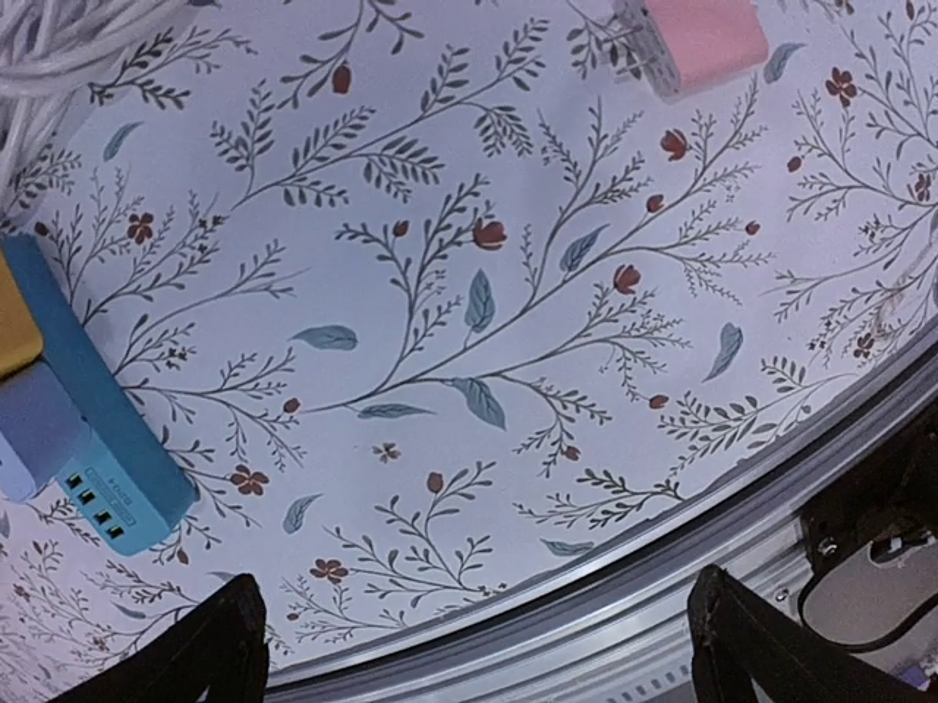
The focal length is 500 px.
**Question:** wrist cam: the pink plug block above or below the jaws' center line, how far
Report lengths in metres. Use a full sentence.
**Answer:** The TCP, moving up or down in the tool frame to center on the pink plug block, needs to go 0.127 m up.

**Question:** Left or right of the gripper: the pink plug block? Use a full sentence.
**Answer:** For alignment with the pink plug block, the direction of travel is right.

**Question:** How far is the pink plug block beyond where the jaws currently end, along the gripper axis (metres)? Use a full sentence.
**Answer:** Measured along the approach axis, the fingertips are short of the pink plug block by 0.102 m.

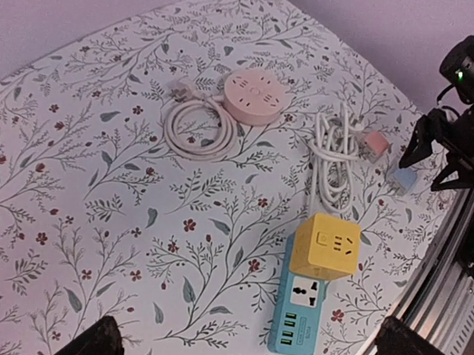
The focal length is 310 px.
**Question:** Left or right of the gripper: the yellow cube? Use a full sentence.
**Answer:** For alignment with the yellow cube, the direction of travel is right.

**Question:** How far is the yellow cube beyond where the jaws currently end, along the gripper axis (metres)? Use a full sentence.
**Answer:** Measured along the approach axis, the fingertips are short of the yellow cube by 0.195 m.

